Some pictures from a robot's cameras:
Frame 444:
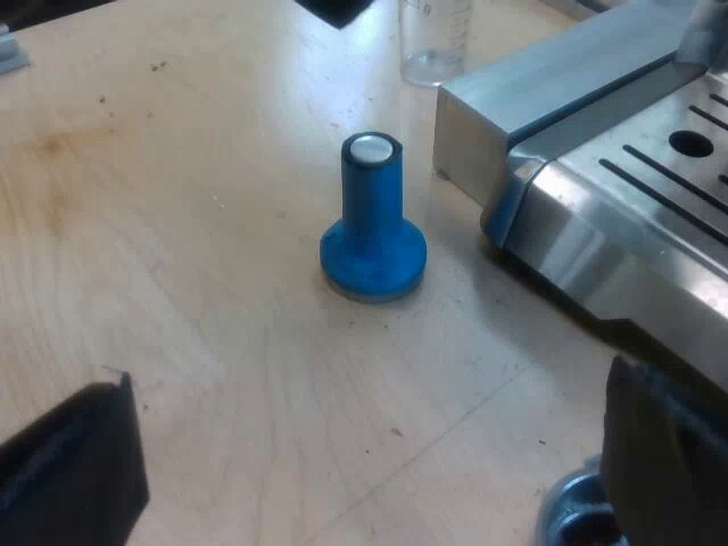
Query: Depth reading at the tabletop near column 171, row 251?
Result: That's 13.5 in.
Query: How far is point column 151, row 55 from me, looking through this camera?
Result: Looks like 18.5 in.
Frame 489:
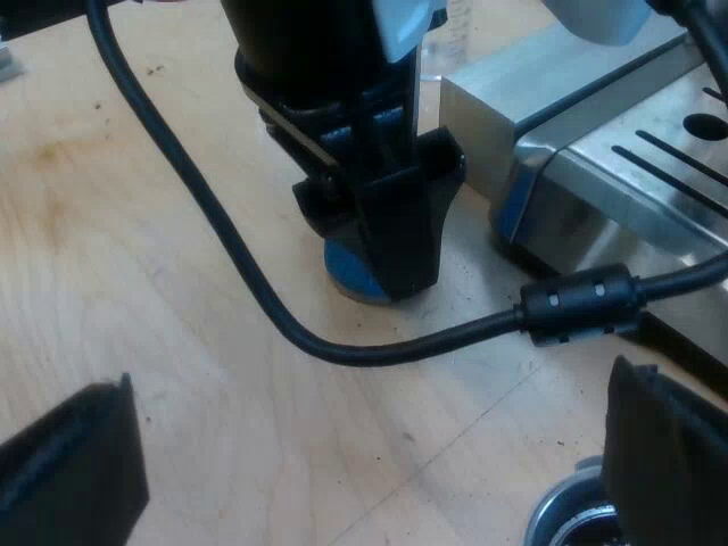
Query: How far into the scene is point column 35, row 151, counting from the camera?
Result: Its depth is about 15.6 in.
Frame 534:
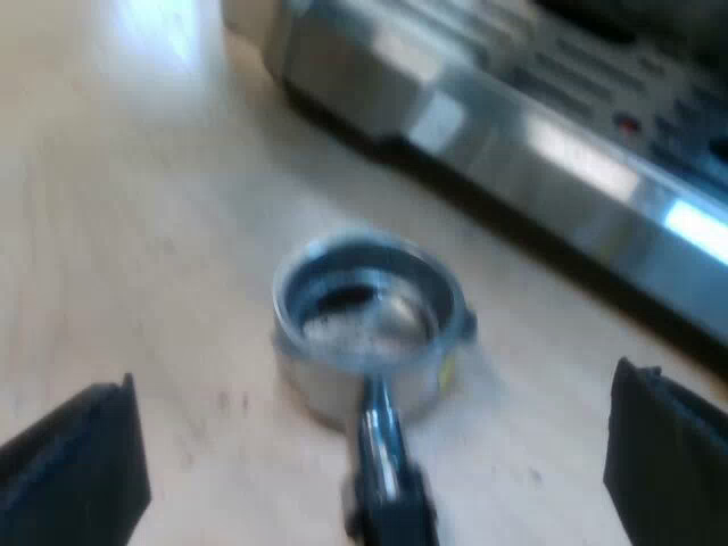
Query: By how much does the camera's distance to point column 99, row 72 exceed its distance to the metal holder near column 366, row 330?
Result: Around 3.4 in, I think.
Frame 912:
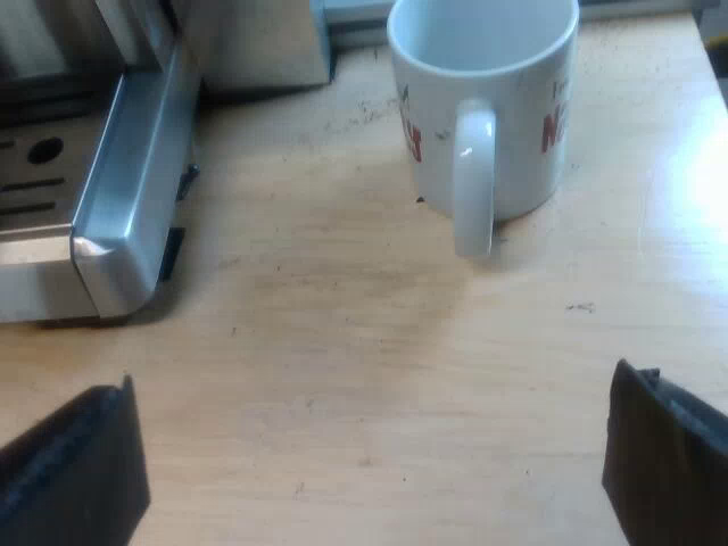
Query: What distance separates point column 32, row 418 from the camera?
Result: Close to 13.0 in.
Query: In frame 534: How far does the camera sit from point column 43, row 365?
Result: Maybe 9.1 in.
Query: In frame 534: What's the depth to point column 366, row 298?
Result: It's roughly 9.8 in from the lens.
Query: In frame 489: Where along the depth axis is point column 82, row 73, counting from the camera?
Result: 17.8 in from the camera.
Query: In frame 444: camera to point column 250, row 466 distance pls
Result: The camera is 10.4 in from point column 250, row 466.
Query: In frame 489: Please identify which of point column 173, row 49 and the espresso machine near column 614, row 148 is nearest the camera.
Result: The espresso machine near column 614, row 148, I think.
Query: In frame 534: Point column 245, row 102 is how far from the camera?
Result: Depth: 13.2 in.
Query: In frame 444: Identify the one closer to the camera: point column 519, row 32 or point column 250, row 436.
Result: Point column 250, row 436 is closest.
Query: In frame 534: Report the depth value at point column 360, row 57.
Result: The camera is 11.5 in from point column 360, row 57.
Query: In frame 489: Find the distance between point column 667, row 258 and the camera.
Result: Point column 667, row 258 sits about 10.0 in away.
